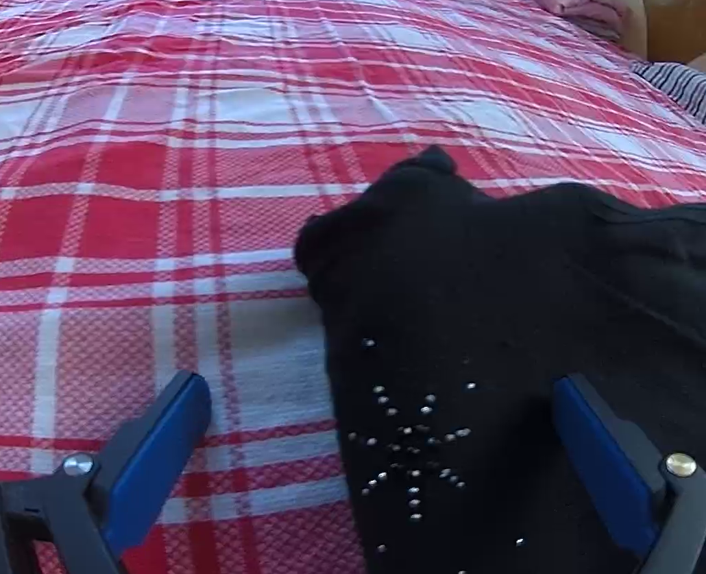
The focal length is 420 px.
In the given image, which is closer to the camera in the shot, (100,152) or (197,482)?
(197,482)

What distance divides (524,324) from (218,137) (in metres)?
0.167

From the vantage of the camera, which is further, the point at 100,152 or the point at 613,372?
the point at 100,152

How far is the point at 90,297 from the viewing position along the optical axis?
0.119 meters

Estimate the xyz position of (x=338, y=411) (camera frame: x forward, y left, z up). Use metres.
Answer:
(0.107, 0.004, -0.033)

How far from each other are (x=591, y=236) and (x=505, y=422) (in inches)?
2.82

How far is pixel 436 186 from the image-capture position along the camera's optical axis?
0.126 metres

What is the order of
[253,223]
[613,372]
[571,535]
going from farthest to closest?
1. [253,223]
2. [613,372]
3. [571,535]

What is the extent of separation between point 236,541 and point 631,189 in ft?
0.998

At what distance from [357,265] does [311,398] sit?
41mm

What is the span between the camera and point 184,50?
0.259 m

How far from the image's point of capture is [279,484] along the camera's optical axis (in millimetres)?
102

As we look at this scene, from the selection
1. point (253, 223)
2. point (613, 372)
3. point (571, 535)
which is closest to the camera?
point (571, 535)

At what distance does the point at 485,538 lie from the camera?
83 millimetres

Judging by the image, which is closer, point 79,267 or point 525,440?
point 525,440

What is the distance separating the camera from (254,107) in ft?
0.723

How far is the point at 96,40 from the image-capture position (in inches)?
10.00

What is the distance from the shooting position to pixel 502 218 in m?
0.123

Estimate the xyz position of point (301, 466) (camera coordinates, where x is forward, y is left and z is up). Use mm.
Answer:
(107, 14, -49)

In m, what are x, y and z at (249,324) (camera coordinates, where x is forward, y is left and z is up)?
(0.131, 0.033, -0.012)

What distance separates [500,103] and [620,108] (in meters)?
0.268

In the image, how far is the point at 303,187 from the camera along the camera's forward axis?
182 mm

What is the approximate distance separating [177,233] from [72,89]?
16.1 cm
